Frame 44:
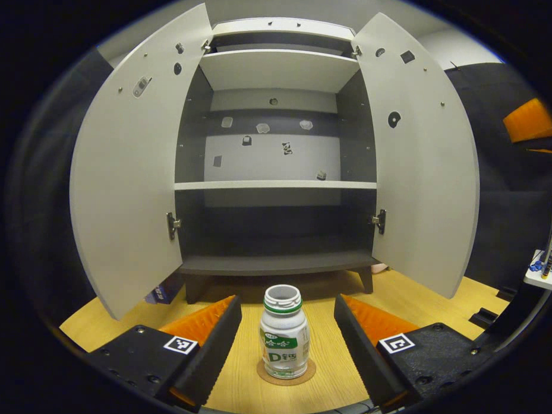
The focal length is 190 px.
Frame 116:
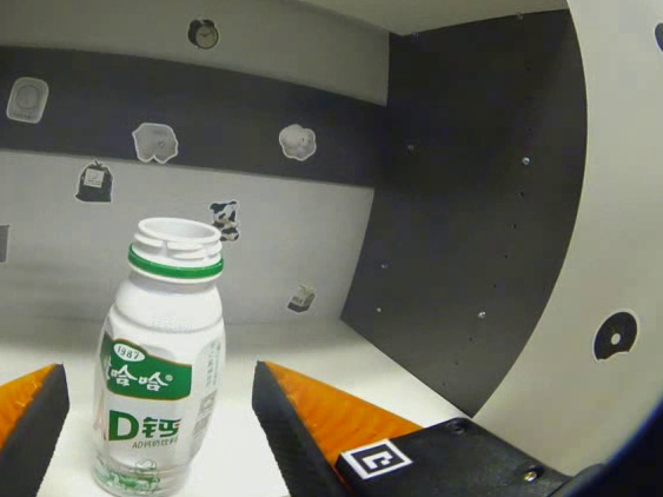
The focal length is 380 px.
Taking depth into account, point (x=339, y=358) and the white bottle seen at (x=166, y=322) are 34.6 cm apart.
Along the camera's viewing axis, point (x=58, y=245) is 30.3 cm out.
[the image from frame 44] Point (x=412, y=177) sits 27.8 cm from the camera.
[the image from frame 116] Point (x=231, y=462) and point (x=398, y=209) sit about 35.3 cm from each other.
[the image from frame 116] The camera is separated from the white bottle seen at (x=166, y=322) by 12.7 cm.
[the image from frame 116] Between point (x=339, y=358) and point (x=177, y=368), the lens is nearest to point (x=177, y=368).
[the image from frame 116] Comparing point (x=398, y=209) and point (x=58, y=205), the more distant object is point (x=398, y=209).
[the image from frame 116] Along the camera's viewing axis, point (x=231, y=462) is 23.8 cm out.
